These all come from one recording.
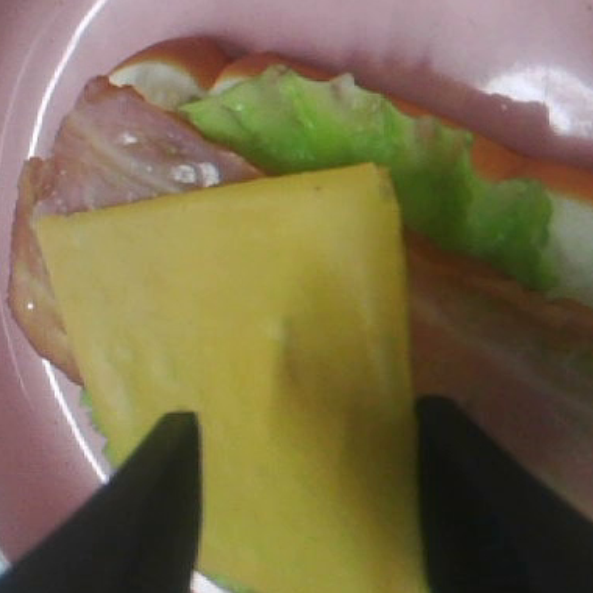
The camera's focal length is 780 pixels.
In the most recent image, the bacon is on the right.
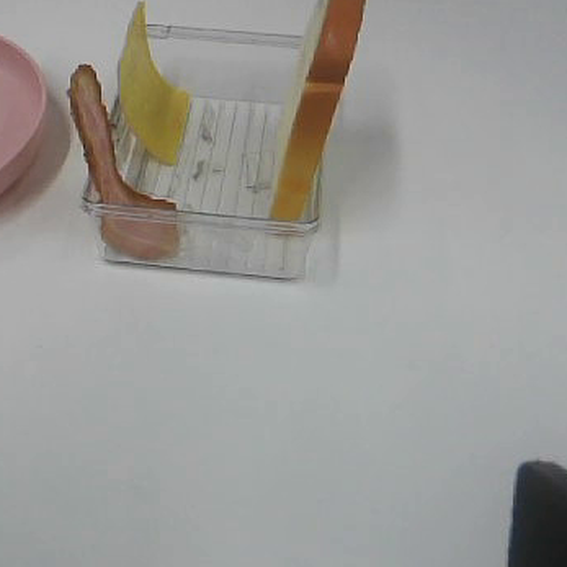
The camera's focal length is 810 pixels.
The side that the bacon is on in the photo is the left.
